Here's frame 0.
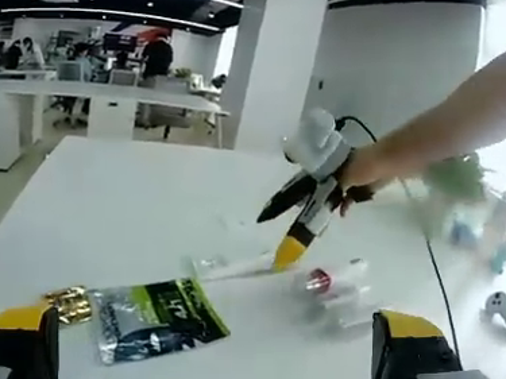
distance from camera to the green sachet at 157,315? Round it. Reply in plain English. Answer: Roughly 0.3 m.
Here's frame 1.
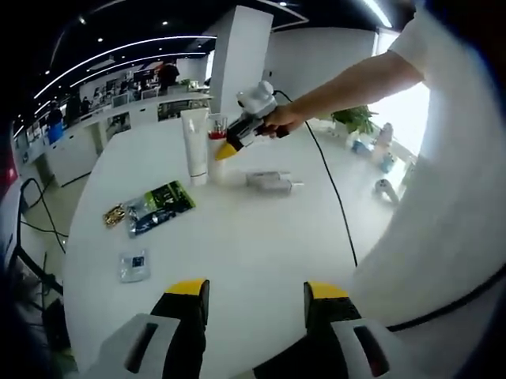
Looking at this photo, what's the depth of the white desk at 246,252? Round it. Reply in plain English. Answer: About 0.3 m from the camera.
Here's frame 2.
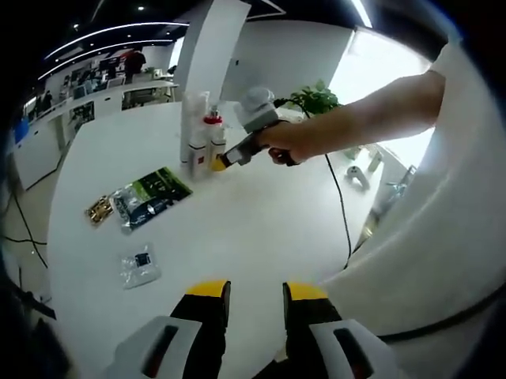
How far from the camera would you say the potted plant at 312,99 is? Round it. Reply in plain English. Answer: About 0.9 m.
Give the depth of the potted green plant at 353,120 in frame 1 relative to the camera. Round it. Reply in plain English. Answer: Around 0.8 m.
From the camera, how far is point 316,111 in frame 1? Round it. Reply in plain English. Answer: Maybe 0.3 m.
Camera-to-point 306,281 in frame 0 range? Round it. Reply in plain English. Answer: Approximately 0.4 m.
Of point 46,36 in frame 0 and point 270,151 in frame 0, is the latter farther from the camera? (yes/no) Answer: No
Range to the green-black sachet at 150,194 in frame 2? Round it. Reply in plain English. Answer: The green-black sachet at 150,194 in frame 2 sits about 0.3 m away.
